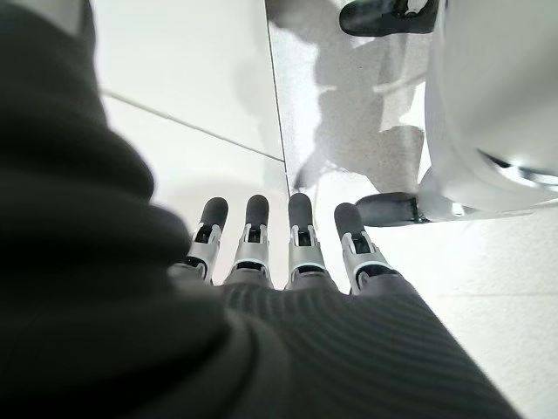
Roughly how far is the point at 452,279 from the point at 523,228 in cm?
13.7

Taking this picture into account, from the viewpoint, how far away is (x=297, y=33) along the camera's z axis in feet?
1.756

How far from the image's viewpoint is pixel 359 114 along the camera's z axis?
504mm

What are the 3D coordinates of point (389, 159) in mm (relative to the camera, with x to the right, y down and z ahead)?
(253, -98, 491)

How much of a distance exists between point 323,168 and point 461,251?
29.1 cm

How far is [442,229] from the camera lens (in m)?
0.468

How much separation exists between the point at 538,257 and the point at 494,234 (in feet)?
0.230

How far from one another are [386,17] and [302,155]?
0.271 m

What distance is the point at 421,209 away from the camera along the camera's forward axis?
40.0 centimetres

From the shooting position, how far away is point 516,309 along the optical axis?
0.427 meters

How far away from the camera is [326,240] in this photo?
0.557 m

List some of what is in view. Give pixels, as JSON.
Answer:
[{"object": "white cabinet fronts", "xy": [183, 78]}]

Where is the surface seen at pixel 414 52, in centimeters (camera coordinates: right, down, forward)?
(28.2, -28.1, 45.6)

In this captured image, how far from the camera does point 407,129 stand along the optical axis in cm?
47.4

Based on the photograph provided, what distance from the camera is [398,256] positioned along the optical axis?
501mm
